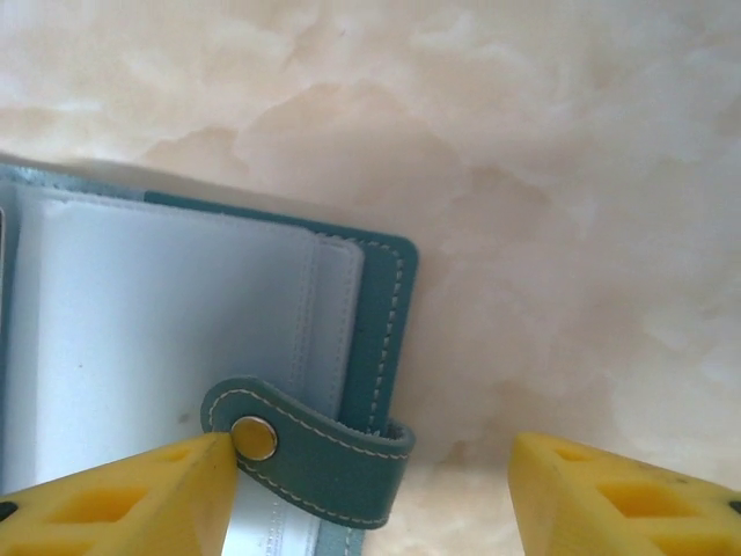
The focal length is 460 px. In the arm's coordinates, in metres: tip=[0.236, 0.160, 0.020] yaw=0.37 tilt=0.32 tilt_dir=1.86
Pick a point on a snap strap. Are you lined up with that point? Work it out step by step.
Snap strap: pixel (307, 445)
Where the gripper would land: (373, 455)
Gap right in the image ≈ -0.013 m
Gap up in the image ≈ 0.004 m
Image right, in the arm's axes = (cos(yaw), sin(yaw)) = (cos(0.37), sin(0.37)) = (0.932, 0.362)
Image up, in the arm's axes = (-sin(yaw), cos(yaw)) = (-0.362, 0.932)
Move = gap right × image right + gap up × image up = -0.013 × (0.932, 0.362) + 0.004 × (-0.362, 0.932) = (-0.014, -0.001) m
Target = tip + move = (0.236, 0.160) + (-0.014, -0.001) = (0.222, 0.159) m
Length of the move = √((-0.014)² + (-0.001)²) = 0.014 m
Lined up (within 0.02 m)? 0.014 < 0.02, so yes
